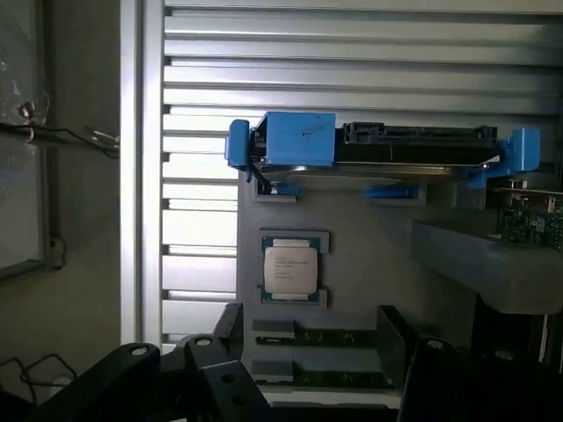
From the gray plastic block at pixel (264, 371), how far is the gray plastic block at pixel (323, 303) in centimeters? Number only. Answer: 7.2
